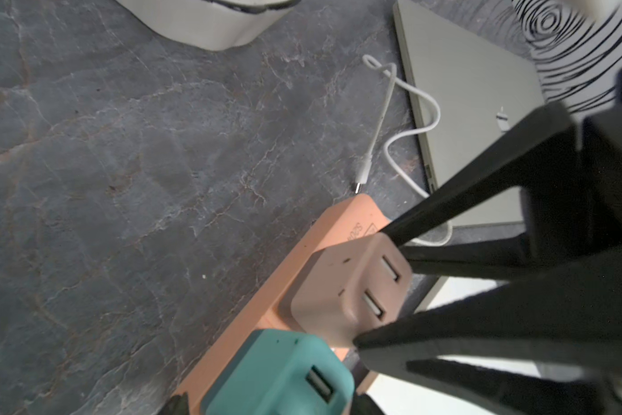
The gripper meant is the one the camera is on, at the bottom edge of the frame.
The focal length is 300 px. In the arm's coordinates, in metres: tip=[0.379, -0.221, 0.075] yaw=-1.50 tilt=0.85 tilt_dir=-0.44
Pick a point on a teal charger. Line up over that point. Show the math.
Teal charger: at (284, 378)
Spot straight below the gripper: (267, 407)
Error right in the image: about 0.002 m
Error up in the image: about 0.009 m
Image right, in the arm's axes = (cos(yaw), sin(yaw)) = (cos(-1.50), sin(-1.50)) = (0.071, -0.997)
Image up, in the arm's axes = (-sin(yaw), cos(yaw)) = (0.997, 0.071)
Move = error right * image right + error up * image up = 0.002 * (0.071, -0.997) + 0.009 * (0.997, 0.071) = (0.009, -0.001) m
New position = tip + move = (0.379, -0.221) + (0.009, -0.001) = (0.388, -0.222) m
Length of the move = sqrt(0.009^2 + (-0.001)^2) = 0.009 m
Lined up already (within 0.02 m)? 0.009 < 0.02, so yes
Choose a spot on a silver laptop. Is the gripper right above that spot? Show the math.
Silver laptop: at (481, 82)
Spot straight below the gripper: (267, 407)
Error right in the image: about 0.300 m
Error up in the image: about 0.265 m
Image right, in the arm's axes = (cos(yaw), sin(yaw)) = (cos(-1.50), sin(-1.50)) = (0.071, -0.997)
Image up, in the arm's axes = (-sin(yaw), cos(yaw)) = (0.997, 0.071)
Move = error right * image right + error up * image up = 0.300 * (0.071, -0.997) + 0.265 * (0.997, 0.071) = (0.286, -0.280) m
New position = tip + move = (0.379, -0.221) + (0.286, -0.280) = (0.665, -0.501) m
Length of the move = sqrt(0.286^2 + (-0.280)^2) = 0.400 m
Lined up (within 0.02 m)? 0.400 >= 0.02, so no
